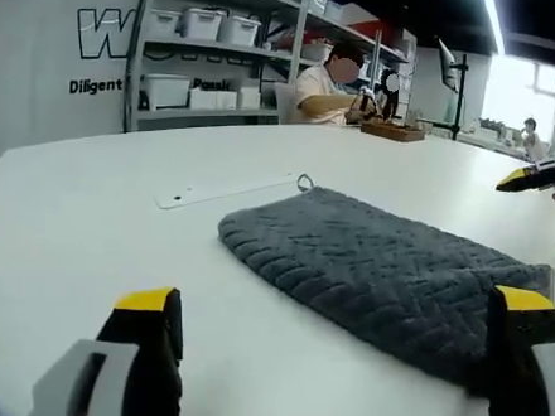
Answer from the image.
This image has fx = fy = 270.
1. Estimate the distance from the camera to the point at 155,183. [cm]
41.2
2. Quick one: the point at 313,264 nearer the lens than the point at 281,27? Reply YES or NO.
YES
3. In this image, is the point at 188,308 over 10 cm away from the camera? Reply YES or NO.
YES
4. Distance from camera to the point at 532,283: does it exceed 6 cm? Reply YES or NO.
YES
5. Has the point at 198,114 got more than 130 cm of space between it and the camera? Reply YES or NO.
YES
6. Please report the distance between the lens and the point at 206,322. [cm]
17.9
